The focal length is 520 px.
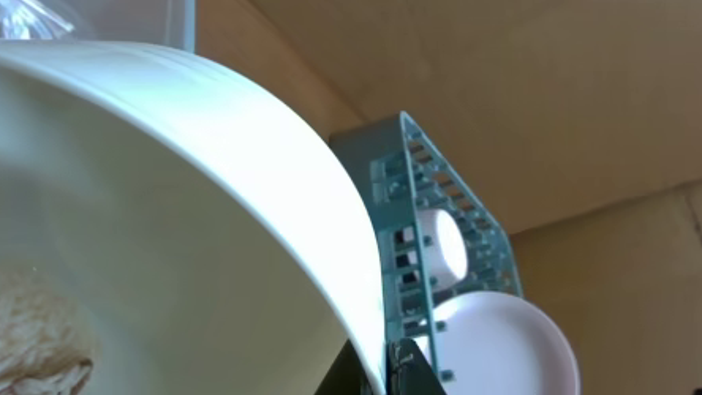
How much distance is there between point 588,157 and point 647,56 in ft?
0.844

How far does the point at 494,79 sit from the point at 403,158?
234 mm

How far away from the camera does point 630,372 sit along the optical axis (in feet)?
3.323

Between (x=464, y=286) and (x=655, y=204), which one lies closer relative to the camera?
(x=464, y=286)

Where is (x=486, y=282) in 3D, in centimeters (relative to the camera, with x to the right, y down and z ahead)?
(21.5, 13.3, 80.8)

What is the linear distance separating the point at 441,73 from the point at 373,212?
254 millimetres

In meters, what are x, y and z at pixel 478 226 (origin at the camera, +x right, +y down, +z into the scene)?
(0.228, 0.051, 0.906)

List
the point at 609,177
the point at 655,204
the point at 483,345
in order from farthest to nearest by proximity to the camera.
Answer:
1. the point at 655,204
2. the point at 609,177
3. the point at 483,345

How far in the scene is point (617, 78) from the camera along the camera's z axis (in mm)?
746

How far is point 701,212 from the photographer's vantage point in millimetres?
1027

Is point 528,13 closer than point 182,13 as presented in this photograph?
No

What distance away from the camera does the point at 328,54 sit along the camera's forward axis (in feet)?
2.253

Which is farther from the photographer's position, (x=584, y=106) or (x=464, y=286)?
(x=584, y=106)

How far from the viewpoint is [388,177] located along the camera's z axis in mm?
614

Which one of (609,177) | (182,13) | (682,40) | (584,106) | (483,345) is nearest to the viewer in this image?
(182,13)

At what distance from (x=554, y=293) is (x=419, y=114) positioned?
0.603 meters

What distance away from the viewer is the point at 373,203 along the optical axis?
604mm

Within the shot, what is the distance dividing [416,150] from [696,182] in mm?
722

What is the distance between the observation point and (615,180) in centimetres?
100.5

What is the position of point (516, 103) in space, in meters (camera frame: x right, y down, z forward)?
(0.261, -0.148, 0.789)

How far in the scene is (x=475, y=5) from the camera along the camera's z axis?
0.623 m

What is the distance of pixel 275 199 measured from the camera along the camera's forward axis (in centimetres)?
7.6

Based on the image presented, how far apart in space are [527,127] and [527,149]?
0.219 feet
